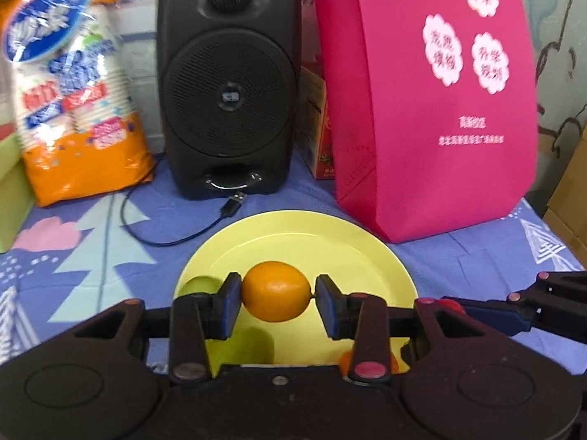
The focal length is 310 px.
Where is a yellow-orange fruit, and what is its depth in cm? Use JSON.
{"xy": [276, 291], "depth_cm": 13.6}
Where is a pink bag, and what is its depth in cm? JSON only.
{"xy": [428, 77], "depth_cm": 24.0}
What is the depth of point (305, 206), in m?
0.317
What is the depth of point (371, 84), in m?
0.214
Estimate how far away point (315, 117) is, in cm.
32.8
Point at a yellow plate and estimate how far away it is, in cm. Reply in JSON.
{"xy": [292, 239], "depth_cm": 27.6}
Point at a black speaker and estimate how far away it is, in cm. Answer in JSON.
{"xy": [228, 77], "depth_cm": 24.0}
